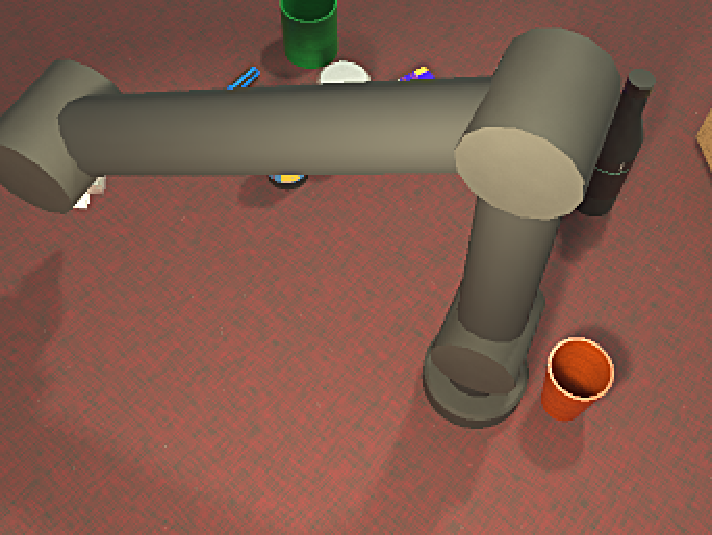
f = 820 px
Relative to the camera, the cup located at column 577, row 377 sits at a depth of 90.4 cm.
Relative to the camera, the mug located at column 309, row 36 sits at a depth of 110.5 cm.
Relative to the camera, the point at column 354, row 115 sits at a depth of 55.9 cm.
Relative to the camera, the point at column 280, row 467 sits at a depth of 88.3 cm.
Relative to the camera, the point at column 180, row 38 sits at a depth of 118.7 cm.
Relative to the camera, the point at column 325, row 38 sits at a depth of 111.8 cm.
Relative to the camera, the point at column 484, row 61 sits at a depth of 117.0 cm.
